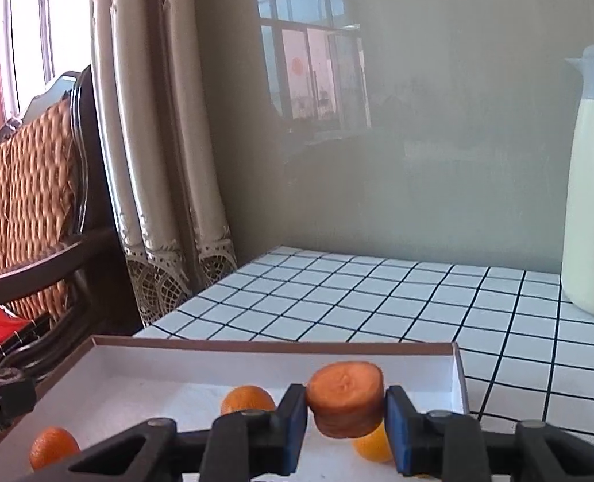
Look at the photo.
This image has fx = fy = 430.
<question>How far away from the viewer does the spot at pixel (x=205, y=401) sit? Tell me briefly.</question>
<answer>About 32.4 centimetres.</answer>
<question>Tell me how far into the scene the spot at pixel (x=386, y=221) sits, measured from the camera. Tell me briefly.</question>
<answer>About 57.9 centimetres from the camera.</answer>
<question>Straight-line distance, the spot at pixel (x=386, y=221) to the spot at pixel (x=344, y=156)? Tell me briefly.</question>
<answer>It's about 10.8 centimetres.</answer>
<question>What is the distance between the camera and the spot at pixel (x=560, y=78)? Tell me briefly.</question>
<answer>Its depth is about 39.6 centimetres.</answer>
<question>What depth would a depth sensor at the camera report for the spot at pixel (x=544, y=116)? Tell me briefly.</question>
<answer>The depth is 42.1 centimetres.</answer>
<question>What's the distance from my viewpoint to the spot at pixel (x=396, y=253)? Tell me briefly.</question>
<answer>It's 58.4 centimetres away.</answer>
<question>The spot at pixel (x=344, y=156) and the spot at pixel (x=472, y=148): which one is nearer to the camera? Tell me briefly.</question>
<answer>the spot at pixel (x=472, y=148)</answer>
